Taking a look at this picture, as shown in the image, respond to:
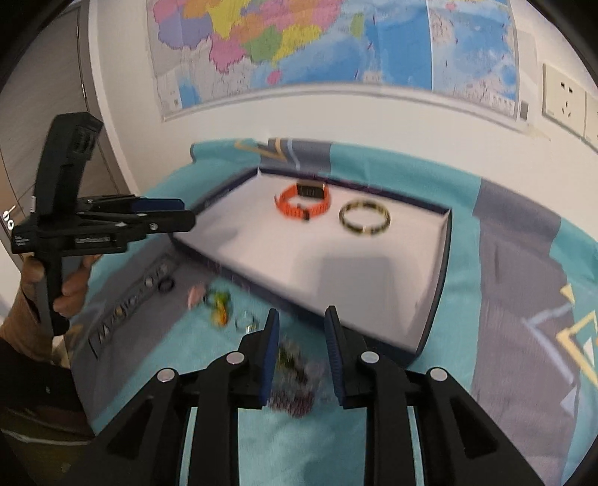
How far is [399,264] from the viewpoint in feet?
0.697

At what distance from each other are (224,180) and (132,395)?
38.9 cm

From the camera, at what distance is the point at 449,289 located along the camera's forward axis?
0.183 m

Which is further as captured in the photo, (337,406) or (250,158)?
(250,158)

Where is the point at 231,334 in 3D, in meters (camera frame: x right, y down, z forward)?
(-0.059, 0.065, 0.182)

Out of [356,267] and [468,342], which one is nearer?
[468,342]

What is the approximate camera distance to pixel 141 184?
42.33 inches

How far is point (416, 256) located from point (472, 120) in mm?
229

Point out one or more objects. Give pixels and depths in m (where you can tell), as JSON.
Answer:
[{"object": "watch", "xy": [305, 204]}, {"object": "tray", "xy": [336, 277], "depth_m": 0.211}, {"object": "bangle", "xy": [364, 219]}]

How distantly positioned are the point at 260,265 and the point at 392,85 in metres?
0.318

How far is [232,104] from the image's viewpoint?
1.378 ft

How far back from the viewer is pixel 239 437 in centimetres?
12.0

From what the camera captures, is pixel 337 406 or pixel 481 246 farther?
pixel 481 246

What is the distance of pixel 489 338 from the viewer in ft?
0.455

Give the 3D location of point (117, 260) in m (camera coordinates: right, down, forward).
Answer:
(-0.289, 0.002, 0.278)

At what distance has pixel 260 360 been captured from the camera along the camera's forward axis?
3.02 inches

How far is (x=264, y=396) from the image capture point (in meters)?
0.065

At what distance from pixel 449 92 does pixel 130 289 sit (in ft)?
1.650
